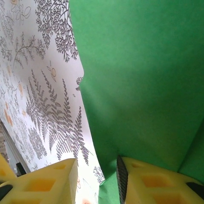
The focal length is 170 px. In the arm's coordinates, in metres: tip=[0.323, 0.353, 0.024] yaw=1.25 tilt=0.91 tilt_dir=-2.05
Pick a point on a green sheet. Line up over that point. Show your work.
Green sheet: pixel (151, 76)
Spot straight below the gripper: (108, 160)
Gap right in the image ≈ 0.023 m
Gap up in the image ≈ 0.051 m
Image right, in the arm's axes = (cos(yaw), sin(yaw)) = (cos(1.25), sin(1.25)) = (0.315, 0.949)
Image up, in the arm's axes = (-sin(yaw), cos(yaw)) = (-0.949, 0.315)
Move = gap right · image right + gap up · image up = 0.023 · (0.315, 0.949) + 0.051 · (-0.949, 0.315) = (-0.041, 0.038) m
Target = tip + move = (0.323, 0.353) + (-0.041, 0.038) = (0.282, 0.391) m
Distance to move = √((-0.041)² + 0.038²) = 0.056 m
Already lined up (within 0.02 m)? 0.056 ≥ 0.02, so no
